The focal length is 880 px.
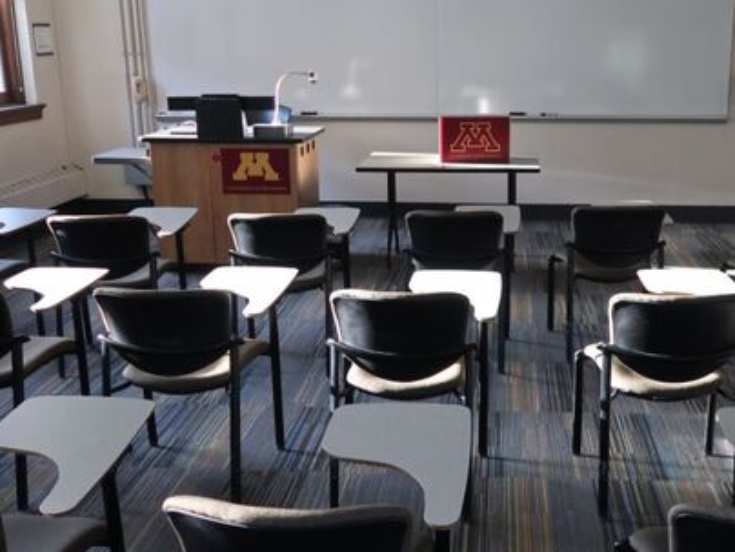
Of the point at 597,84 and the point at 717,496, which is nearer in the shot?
the point at 717,496

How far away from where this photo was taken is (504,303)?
4.48m

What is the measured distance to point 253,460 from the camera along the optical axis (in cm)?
338

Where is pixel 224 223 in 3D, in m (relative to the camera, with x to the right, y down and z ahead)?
(-0.96, -0.36, 5.89)

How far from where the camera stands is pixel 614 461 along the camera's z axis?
3.34 meters

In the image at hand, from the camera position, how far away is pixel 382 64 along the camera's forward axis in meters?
7.36

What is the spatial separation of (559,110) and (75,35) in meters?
4.22

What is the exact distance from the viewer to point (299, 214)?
13.4 ft

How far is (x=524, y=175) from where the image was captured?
24.8ft

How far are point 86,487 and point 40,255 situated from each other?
5126 millimetres

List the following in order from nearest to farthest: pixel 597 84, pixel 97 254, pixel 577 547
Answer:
pixel 577 547 < pixel 97 254 < pixel 597 84

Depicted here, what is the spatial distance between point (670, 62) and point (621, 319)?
197 inches

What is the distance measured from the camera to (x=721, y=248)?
6.56 metres

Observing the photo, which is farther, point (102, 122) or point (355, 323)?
point (102, 122)

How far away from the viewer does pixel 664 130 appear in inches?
287

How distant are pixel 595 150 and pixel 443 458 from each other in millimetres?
5973

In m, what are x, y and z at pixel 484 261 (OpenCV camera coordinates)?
(0.56, -0.07, 4.18)

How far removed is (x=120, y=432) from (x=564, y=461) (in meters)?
1.90

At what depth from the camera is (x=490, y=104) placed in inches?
290

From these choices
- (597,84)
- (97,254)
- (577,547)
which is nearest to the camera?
(577,547)

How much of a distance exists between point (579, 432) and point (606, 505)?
1.30ft

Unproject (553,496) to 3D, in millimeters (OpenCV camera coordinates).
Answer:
(653, 771, 3079)

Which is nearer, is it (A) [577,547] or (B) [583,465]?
(A) [577,547]
